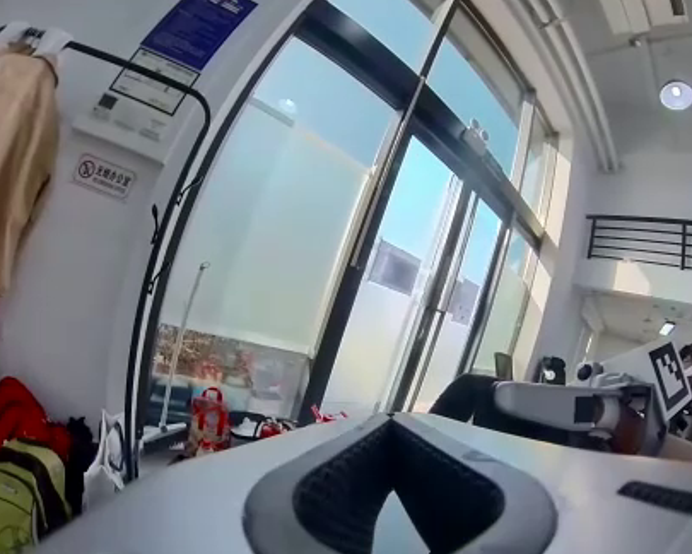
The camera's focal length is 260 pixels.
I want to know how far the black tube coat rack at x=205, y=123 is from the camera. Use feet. ~2.6 feet
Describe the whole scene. This is a bright indoor space with white walls and tall dark-framed windows and doors, seen at a tilt. A tan garment hangs on a black rack at the left, with bags gathered beneath it. On the right there is some equipment near a white surface, and a railing higher up.
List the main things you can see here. A coat rack with a tan garment, several bags, tall windows and doors, wall signs, a white table surface and an upper-level railing.
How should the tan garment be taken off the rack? Lift it gently by its hanger.
